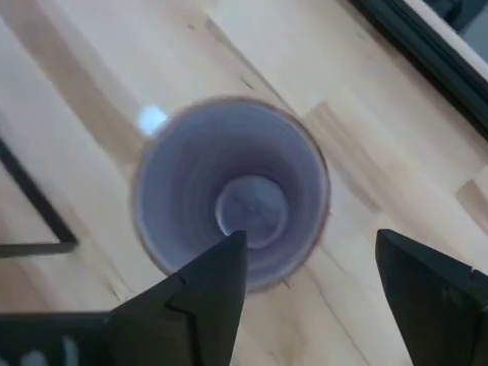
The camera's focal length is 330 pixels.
Input: Find the depth of the empty purple mug at (231, 206). I need it in centimetres.
Output: The depth is 23.7 centimeters.
Input: The empty purple mug at (231, 206): left or right of the hand?
Output: Easy: left.
